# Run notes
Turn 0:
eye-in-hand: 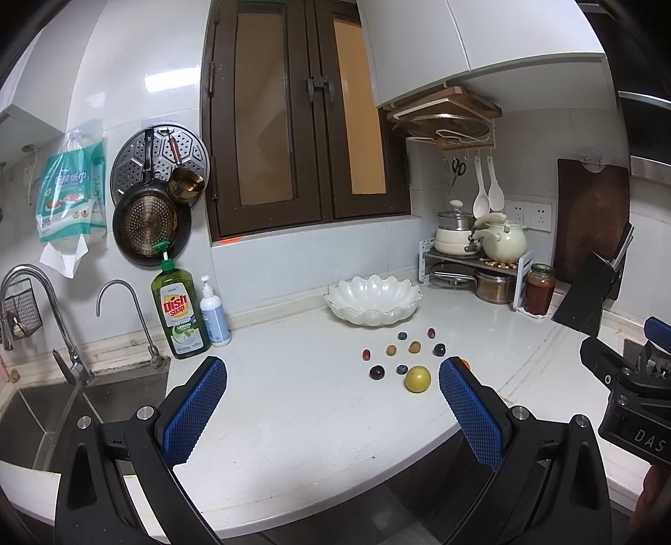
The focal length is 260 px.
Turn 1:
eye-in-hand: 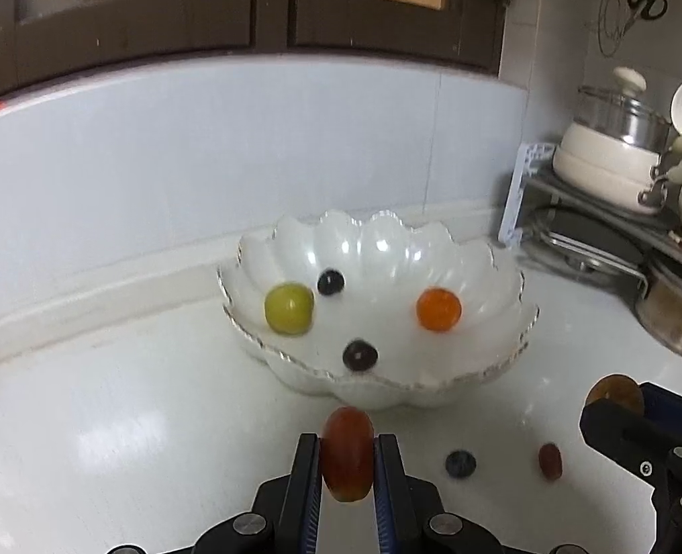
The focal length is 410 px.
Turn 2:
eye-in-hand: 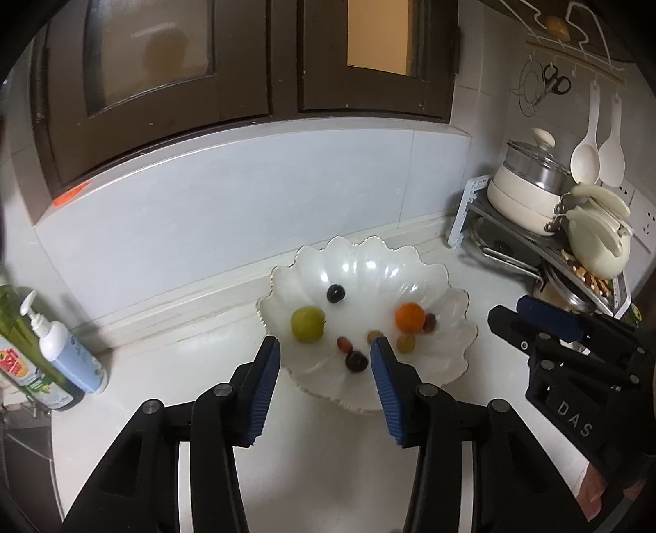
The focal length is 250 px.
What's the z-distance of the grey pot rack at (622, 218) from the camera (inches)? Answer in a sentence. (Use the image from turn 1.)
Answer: The camera is separated from the grey pot rack at (622, 218) by 16.6 inches.
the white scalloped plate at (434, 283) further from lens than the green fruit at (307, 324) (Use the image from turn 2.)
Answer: Yep.
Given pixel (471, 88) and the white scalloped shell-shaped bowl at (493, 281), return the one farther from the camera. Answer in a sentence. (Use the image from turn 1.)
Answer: Given pixel (471, 88) and the white scalloped shell-shaped bowl at (493, 281), the farther one from the lens is pixel (471, 88).
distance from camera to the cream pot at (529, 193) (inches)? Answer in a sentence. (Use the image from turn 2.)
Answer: From where the picture was taken, the cream pot at (529, 193) is about 12.4 inches away.
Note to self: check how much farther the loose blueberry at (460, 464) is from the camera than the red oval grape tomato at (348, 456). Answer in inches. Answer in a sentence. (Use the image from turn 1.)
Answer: The difference in camera distance, the loose blueberry at (460, 464) minus the red oval grape tomato at (348, 456), is 5.9 inches.
